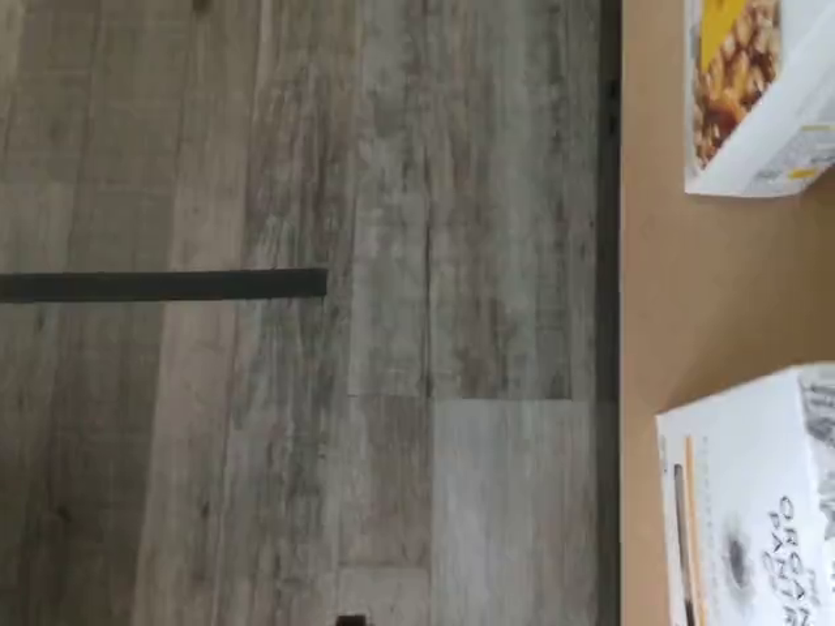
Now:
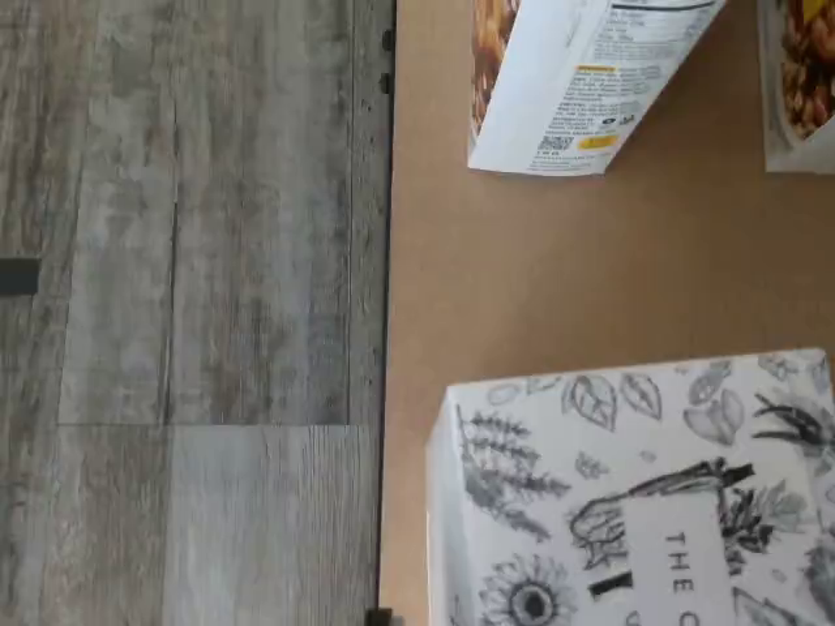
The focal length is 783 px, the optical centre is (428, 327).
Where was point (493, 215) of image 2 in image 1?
[707, 232]
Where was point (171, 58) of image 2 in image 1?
[420, 104]
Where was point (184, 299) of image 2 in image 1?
[437, 298]
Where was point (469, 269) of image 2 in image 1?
[687, 275]
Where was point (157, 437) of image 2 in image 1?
[421, 407]
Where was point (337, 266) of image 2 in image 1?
[557, 271]
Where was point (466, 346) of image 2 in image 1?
[686, 337]
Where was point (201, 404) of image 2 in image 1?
[454, 382]
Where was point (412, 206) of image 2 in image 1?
[639, 225]
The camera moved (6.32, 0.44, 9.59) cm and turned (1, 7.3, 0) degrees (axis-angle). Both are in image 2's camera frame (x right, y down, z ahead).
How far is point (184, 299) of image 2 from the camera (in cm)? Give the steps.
In image 1: (437, 298)
Lens distortion: small
With the camera's turn undone = (437, 298) rotated by (-1, -7.3, 0) degrees = (337, 312)
Parallax in x = 337 - 184 = 153 px
Pixels from centre = 337 - 428 = -91 px
Depth = (focal length * move right - pixels from centre * move ahead) / parallax = (783 * 6.32 - (-91) * 9.59) / 153 = (4948.56 - (-872.69)) / 153 = 5821.25 / 153 = 38.0 cm
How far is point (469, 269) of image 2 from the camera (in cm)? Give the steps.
In image 1: (687, 275)
Lens distortion: small
With the camera's turn undone = (687, 275) rotated by (-1, -7.3, 0) degrees = (580, 290)
Parallax in x = 580 - 469 = 111 px
Pixels from centre = 580 - 428 = 152 px
Depth = (focal length * move right - pixels from centre * move ahead) / parallax = (783 * 6.32 - 152 * 9.59) / 111 = (4948.56 - 1457.68) / 111 = 3490.88 / 111 = 31.4 cm
